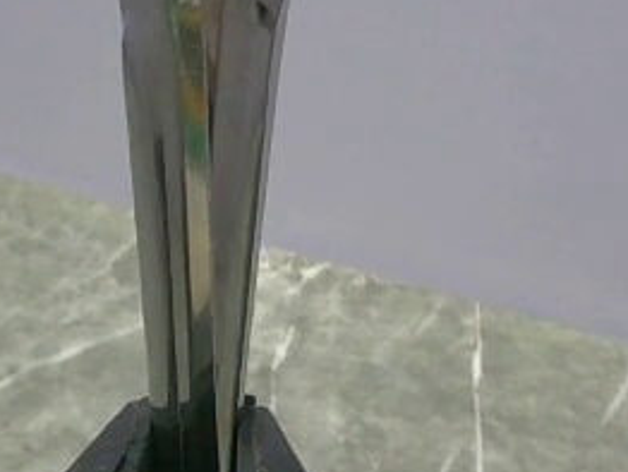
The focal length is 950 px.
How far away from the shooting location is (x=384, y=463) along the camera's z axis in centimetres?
43.4

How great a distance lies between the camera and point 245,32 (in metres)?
0.113

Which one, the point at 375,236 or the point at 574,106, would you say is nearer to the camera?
the point at 574,106

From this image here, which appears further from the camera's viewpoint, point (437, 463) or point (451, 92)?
point (451, 92)

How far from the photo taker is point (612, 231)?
1.614 ft

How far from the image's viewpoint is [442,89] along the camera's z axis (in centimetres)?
47.3

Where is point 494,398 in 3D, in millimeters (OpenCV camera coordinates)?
(89, 82, 474)

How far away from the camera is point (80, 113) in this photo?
1.753 ft

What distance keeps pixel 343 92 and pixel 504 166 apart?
0.291 feet

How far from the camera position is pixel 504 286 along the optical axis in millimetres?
524

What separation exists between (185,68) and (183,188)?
0.046 ft

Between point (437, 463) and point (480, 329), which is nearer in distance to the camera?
point (437, 463)

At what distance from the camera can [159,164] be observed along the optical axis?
0.365 ft

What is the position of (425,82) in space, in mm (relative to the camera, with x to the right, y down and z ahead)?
(53, -74, 473)

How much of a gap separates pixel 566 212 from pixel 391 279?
0.332 ft

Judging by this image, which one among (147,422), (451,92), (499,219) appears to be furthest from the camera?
(499,219)

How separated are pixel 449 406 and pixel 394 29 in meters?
0.183

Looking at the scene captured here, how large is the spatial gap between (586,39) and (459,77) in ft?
0.194

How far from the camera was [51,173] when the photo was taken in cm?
56.1

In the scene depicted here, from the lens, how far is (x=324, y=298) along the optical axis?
1.691ft

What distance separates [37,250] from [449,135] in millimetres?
231

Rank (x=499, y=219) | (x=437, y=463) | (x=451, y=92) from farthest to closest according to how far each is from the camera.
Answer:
(x=499, y=219), (x=451, y=92), (x=437, y=463)

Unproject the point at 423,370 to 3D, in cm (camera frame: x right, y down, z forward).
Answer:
(5.5, 6.9, 48.4)
